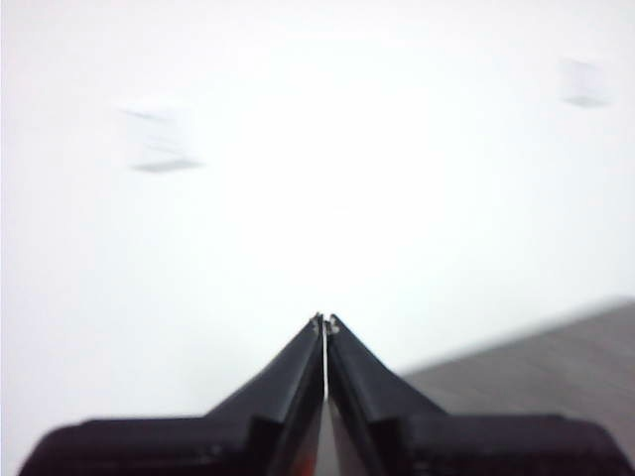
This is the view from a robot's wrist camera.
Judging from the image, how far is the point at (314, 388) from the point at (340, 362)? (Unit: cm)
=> 1.0
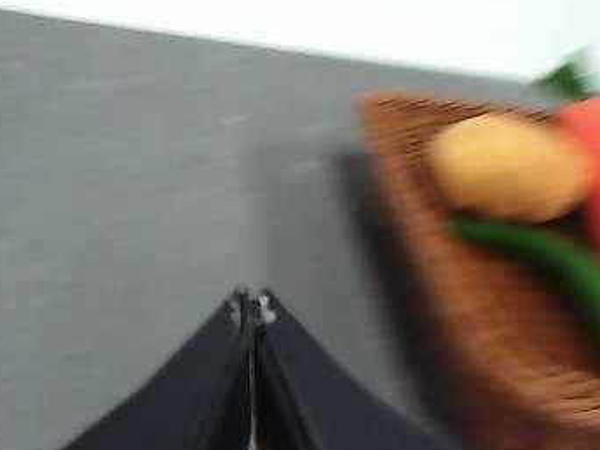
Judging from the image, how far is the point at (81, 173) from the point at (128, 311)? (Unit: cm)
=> 14.1
